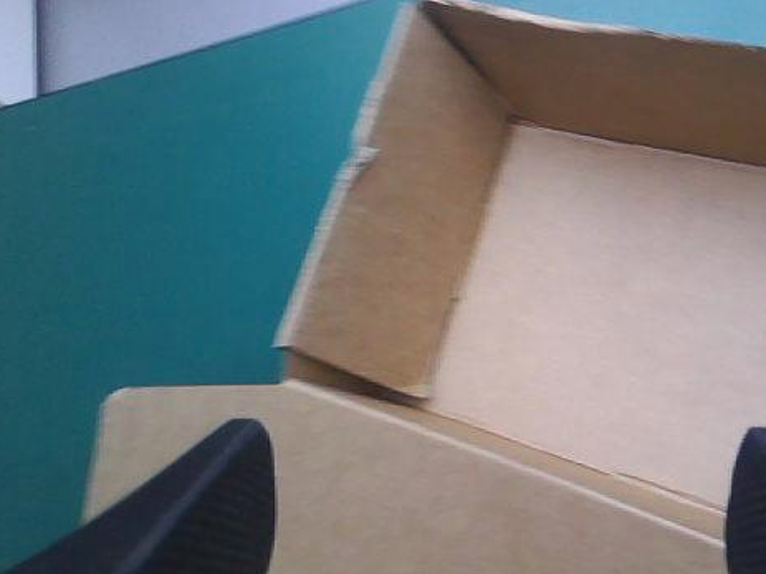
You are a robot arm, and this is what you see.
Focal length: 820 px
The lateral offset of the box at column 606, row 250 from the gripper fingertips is 0.06 m right.
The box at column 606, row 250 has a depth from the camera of 0.44 m.
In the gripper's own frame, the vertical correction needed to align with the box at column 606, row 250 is 0.08 m down.
